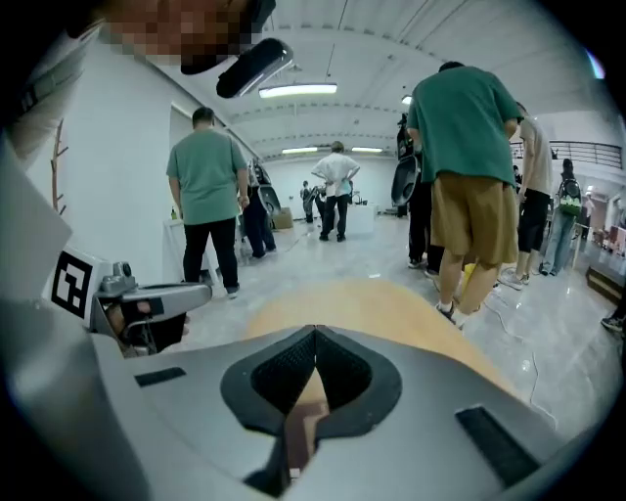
Query: Please determine how far apart the spot at column 285, row 299 and the tabletop near column 391, row 303 are.
Result: 1.1 ft
Query: Say the depth of the tabletop near column 391, row 303.
Result: 1.2 ft
Query: distance from the spot at column 329, row 251 to the spot at column 372, row 270?
Result: 2.7 ft
Query: how far is it the spot at column 238, row 260 to the spot at column 392, row 210
Result: 20.2 ft
Query: I need the actual distance from the spot at column 373, row 146 to the spot at column 342, row 169, not the on-screen one.
Result: 12.8 ft
Query: Compute the depth difference, the spot at column 238, row 260 minus the spot at column 285, row 299.
Result: 5.7 ft
Query: Taking 11 ft as the threshold, is the spot at column 329, row 251 beyond it from the camera? (Y/N)
Result: N
